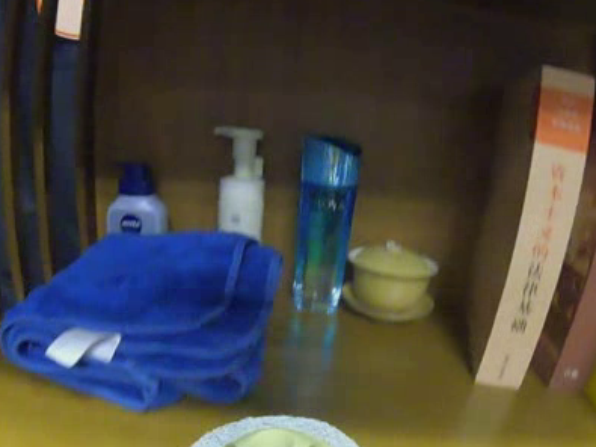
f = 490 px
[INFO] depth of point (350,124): 490 mm
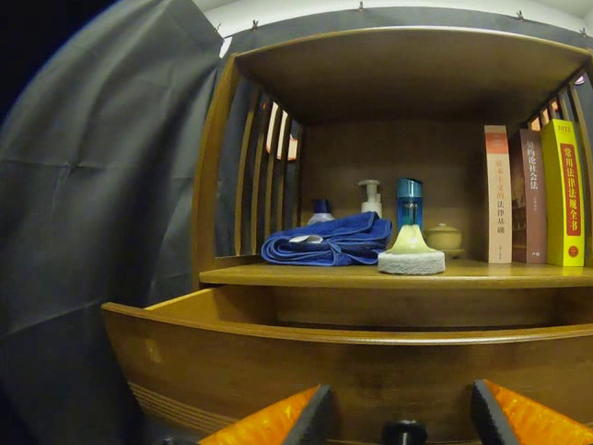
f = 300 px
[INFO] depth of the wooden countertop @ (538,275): 246 mm
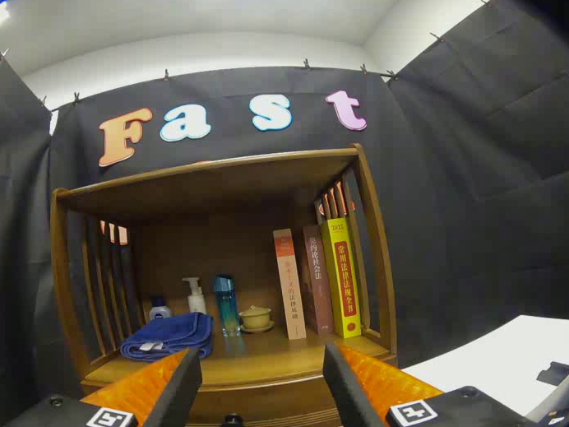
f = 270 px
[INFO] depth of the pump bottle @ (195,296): 654 mm
